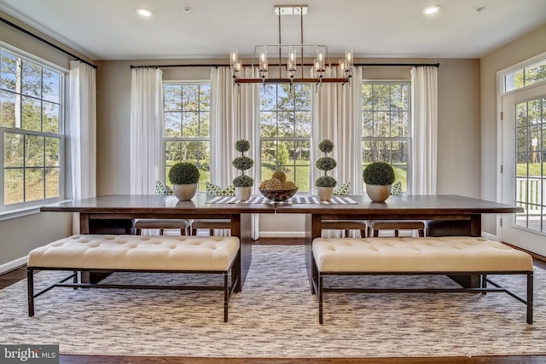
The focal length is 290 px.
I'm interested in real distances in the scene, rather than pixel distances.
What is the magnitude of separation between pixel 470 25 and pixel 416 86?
1089mm

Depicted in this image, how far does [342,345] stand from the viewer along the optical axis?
1.75 m

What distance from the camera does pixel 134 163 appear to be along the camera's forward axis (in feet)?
14.9

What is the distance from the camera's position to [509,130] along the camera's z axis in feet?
13.4

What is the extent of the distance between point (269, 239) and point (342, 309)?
239cm

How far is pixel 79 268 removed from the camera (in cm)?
208

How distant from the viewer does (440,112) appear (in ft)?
15.2

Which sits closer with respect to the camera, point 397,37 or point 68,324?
point 68,324

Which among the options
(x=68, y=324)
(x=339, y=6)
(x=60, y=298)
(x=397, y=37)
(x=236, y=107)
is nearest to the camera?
(x=68, y=324)

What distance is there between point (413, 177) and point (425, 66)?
1.71 meters

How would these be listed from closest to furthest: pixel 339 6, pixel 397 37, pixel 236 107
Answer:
pixel 339 6 < pixel 397 37 < pixel 236 107

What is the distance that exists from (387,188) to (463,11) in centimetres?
226

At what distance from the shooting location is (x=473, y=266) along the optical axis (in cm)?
197

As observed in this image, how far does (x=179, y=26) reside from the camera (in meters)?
3.53

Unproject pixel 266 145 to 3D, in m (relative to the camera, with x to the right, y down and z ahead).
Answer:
(-0.10, -0.59, 4.68)

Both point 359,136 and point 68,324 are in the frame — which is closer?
point 68,324

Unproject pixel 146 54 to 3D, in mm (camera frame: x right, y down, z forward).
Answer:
(-1922, -1942, 4426)

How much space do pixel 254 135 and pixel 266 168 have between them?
1.80 feet

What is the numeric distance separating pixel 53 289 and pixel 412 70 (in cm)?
524

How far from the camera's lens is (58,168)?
13.3ft

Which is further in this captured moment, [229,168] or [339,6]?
[229,168]

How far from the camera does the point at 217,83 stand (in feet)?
14.9

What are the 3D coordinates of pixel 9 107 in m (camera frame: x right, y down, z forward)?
(-2.94, -0.83, 3.26)
